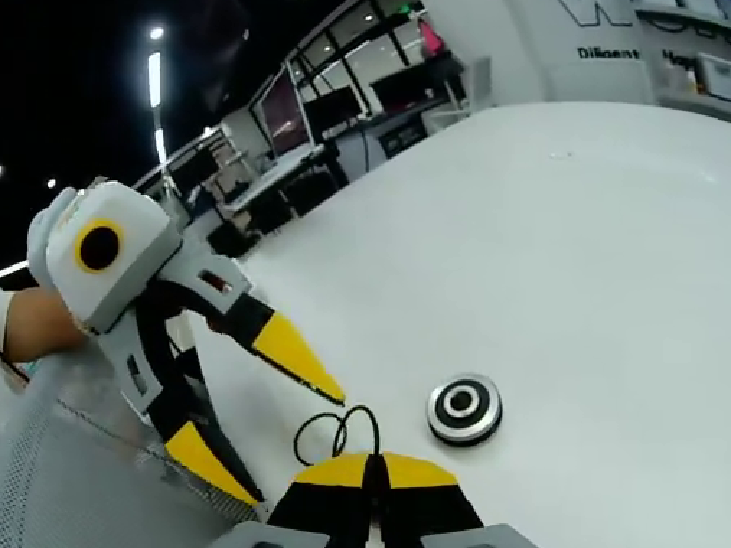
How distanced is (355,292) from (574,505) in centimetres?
27.4

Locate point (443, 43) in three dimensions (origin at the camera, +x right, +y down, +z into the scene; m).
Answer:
(0.569, -1.796, 1.807)

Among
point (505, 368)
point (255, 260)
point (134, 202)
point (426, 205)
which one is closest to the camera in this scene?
point (134, 202)

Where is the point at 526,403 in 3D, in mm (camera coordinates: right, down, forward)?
(93, 73, 147)

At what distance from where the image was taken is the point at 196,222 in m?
3.44

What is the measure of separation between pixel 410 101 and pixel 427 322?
10.025 feet

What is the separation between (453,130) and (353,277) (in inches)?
27.11

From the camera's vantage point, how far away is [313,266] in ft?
1.39

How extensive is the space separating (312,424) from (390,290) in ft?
0.48

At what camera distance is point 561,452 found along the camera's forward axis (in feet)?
0.37

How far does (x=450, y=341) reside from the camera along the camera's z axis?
213mm

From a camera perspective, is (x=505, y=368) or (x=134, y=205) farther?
(x=505, y=368)

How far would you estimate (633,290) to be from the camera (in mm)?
162

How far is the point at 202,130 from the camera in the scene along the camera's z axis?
14.752 feet

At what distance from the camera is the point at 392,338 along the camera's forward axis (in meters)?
0.24

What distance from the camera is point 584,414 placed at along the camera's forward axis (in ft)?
0.40

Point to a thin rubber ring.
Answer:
[303,437]

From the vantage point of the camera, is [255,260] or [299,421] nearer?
[299,421]
